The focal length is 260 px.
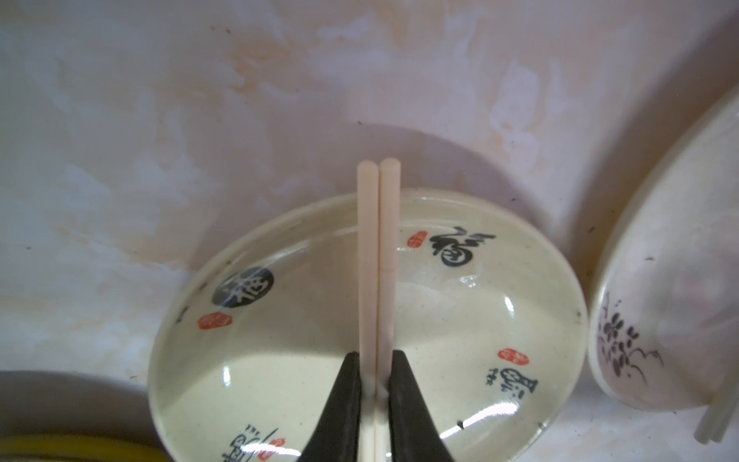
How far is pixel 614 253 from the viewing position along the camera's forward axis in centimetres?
8.1

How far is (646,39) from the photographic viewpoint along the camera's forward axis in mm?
74

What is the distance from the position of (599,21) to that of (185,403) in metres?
0.163

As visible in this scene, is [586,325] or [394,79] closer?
[394,79]

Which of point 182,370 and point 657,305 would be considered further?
point 657,305

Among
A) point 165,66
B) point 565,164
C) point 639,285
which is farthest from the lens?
point 639,285

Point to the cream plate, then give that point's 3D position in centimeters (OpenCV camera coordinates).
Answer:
(499,320), at (5.0, 3.6, 10.1)

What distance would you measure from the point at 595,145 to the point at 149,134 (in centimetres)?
13.2

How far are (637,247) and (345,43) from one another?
0.403 ft

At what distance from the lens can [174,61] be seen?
0.205 feet

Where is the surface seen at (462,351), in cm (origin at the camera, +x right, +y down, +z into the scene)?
(3.8, 5.1, 10.8)

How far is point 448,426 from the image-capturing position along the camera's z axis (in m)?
0.125

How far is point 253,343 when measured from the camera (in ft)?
0.288

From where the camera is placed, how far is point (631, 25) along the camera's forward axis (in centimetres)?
7.2

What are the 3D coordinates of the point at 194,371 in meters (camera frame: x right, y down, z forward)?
(-0.055, 0.044, 0.080)

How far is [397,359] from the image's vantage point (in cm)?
8.8

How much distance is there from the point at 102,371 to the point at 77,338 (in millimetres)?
16

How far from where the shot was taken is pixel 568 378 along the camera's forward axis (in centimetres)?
10.3
